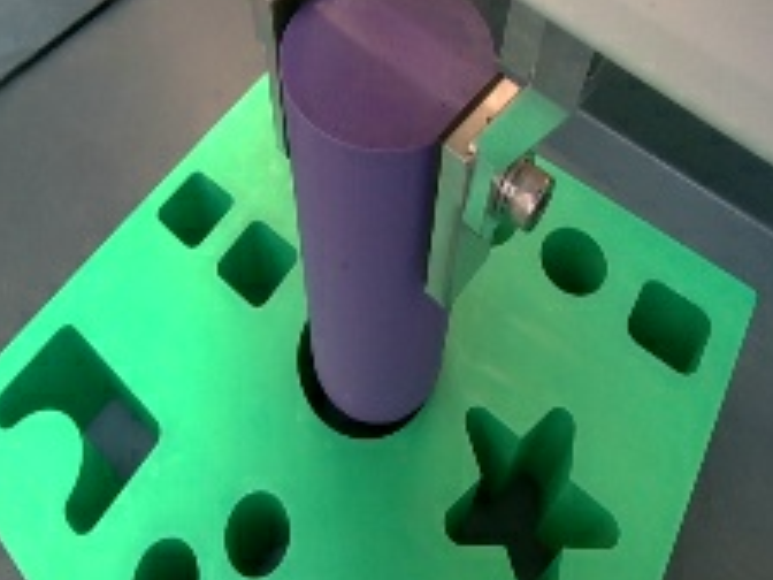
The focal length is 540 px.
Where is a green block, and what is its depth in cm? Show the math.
Position in the image: (229, 571)
Edge pixels: (11, 345), (665, 566)
Size in the image = √((665 - 11)² + (566 - 345)²) = 690 px
Real size ≈ 24.6 cm
Distance = focal length × real size / size in the image = 540 × 24.6 / 690 = 19.3 cm
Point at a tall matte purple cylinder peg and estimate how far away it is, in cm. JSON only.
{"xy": [377, 67], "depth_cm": 12.4}
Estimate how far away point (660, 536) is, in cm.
17.4
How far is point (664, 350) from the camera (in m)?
0.229
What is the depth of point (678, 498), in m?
0.178
